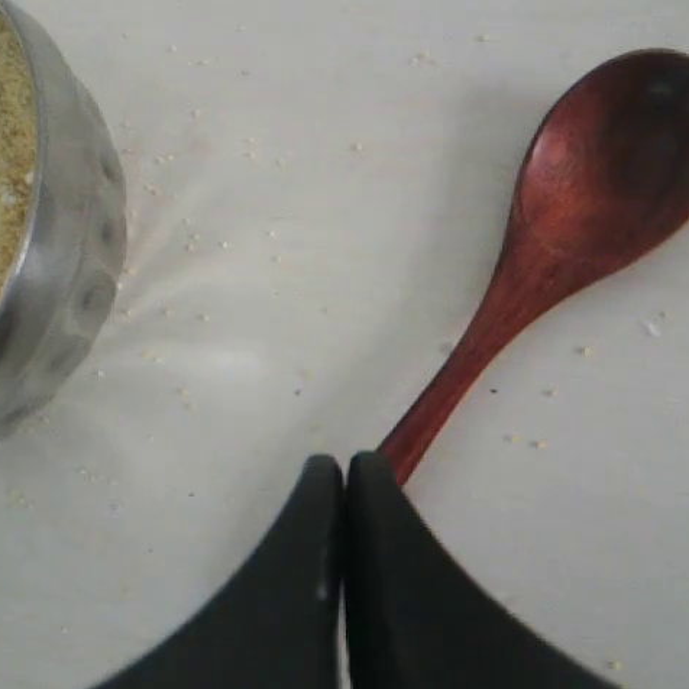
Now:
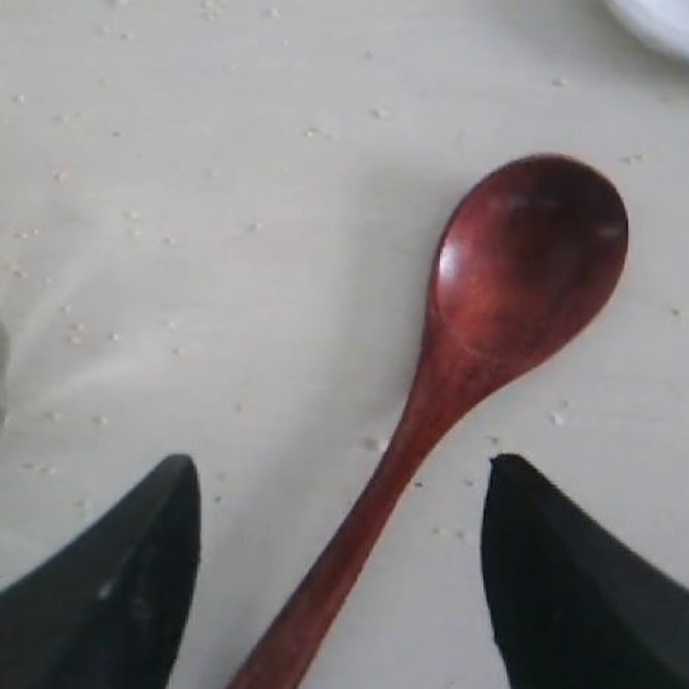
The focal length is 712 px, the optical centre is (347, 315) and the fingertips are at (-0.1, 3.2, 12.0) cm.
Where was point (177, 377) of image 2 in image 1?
[273, 281]
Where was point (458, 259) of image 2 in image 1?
[548, 163]
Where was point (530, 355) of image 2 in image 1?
[619, 254]
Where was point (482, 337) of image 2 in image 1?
[567, 238]
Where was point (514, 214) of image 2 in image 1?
[611, 114]
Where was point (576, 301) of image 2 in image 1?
[675, 200]
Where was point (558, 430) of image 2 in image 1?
[651, 342]
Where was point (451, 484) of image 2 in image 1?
[527, 392]
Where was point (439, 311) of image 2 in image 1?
[523, 214]
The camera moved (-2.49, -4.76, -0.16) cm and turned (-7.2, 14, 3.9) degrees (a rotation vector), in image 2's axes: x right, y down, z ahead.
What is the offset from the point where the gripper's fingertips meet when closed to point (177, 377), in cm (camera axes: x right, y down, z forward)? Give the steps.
Same point in image 1: (273, 281)
Lens distortion: small
Corrected for the turn = (273, 281) rotated by (7.2, -14, -3.9) degrees = (81, 197)
Shift in y = 197 - 377 = -180 px
Pixels from centre = 197 - 315 = -118 px
Depth = (focal length * move down - pixels from centre * move ahead) / shift = (712 * (-4.76) - (-118) * (-0.16)) / (-180) = (-3389.12 - 18.88) / (-180) = -3408 / (-180) = 18.9 cm
Right of the camera = (x - centre x) * depth / focal length = (177 - 347) * 18.9 / 712 = -4.5 cm
Down from the camera = (y - centre y) * depth / focal length = (377 - 315) * 18.9 / 712 = 1.6 cm
Offset = (right, down, depth) - fingertips = (-4.5, 1.6, 18.9) - (-0.1, 3.2, 12.0) = (-4.4, -1.6, 6.9) cm
Between the fingers? no
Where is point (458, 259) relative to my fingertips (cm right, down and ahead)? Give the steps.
Same point in image 1: (548, 163)
Lens distortion: small
Corrected for the turn = (548, 163) rotated by (7.2, -14, -3.9) degrees = (359, 66)
Shift in y = 66 - 259 = -193 px
Pixels from centre = 66 - 315 = -249 px
Depth = (focal length * move down - pixels from centre * move ahead) / shift = (712 * (-4.76) - (-249) * (-0.16)) / (-193) = (-3389.12 - 39.84) / (-193) = -3428.96 / (-193) = 17.8 cm
Right of the camera = (x - centre x) * depth / focal length = (458 - 347) * 17.8 / 712 = 2.8 cm
Down from the camera = (y - centre y) * depth / focal length = (259 - 315) * 17.8 / 712 = -1.4 cm
Offset = (right, down, depth) - fingertips = (2.8, -1.4, 17.8) - (-0.1, 3.2, 12.0) = (2.9, -4.6, 5.8) cm
Between the fingers? no
